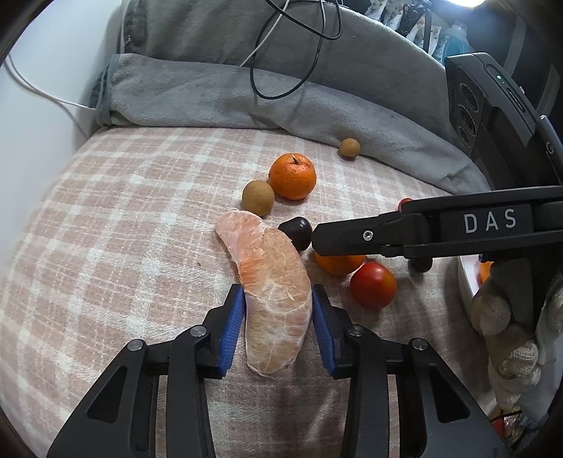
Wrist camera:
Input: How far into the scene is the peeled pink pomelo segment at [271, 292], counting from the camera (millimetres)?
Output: 110 mm.
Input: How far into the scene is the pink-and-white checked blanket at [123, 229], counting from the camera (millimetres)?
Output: 128 mm.
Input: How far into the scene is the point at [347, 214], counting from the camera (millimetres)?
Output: 194 mm.
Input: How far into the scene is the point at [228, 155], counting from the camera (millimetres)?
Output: 202 mm.
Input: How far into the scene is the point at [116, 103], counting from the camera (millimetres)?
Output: 172 mm.
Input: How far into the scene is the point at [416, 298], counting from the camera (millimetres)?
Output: 154 mm.
